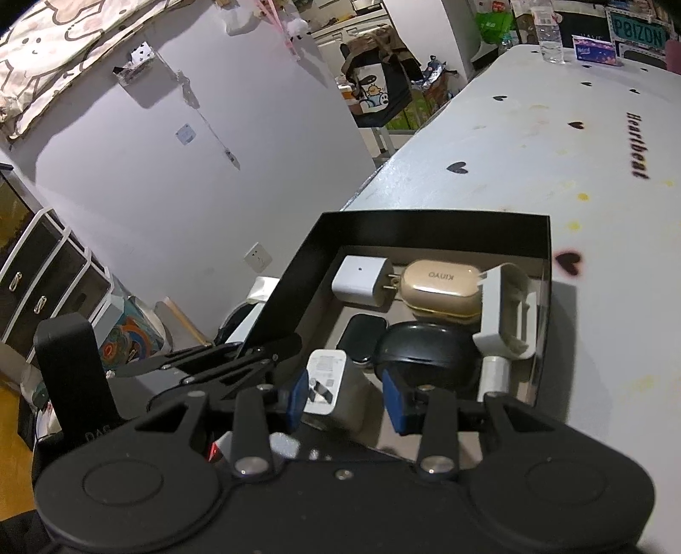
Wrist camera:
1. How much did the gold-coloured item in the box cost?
The photo doesn't show its price, so I can't tell.
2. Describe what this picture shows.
A black gripper is in front of an open black box holding chargers and other small items, beside a white table with dark hearts on it in a cluttered room.
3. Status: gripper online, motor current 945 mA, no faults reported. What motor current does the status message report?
The reported motor current is 945 mA.
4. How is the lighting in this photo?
Fairly bright indoor light, with some shadows
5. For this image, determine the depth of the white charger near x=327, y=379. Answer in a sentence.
From the viewpoint of this photo, the white charger near x=327, y=379 is 7.7 inches away.
